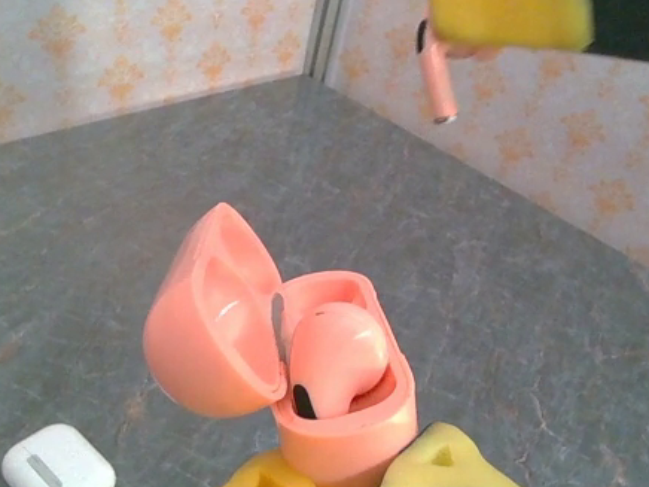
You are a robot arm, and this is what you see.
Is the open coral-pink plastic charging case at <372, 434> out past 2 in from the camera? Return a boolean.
true
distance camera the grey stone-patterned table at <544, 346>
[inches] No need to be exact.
21 in
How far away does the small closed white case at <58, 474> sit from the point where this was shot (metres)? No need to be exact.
0.33 m
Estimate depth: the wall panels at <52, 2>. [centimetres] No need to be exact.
58 cm
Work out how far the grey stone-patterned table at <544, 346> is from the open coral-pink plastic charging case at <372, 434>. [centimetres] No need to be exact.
50 cm
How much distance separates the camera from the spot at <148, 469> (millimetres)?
360 mm
